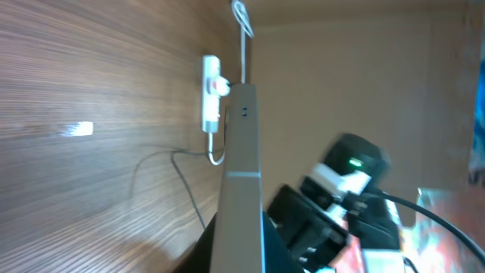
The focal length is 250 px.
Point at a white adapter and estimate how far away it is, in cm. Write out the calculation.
Location: (216, 89)
Edge pixels: (215, 56), (215, 132)
Span in the image = 132 − 56 = 76 px
Actual span ≈ 20.4 cm
Distance from the camera = focal length × actual span / span in the image = 250 × 20.4 / 76 = 67.1 cm
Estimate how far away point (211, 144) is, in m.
0.71
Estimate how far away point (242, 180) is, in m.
0.08
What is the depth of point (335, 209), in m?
0.26
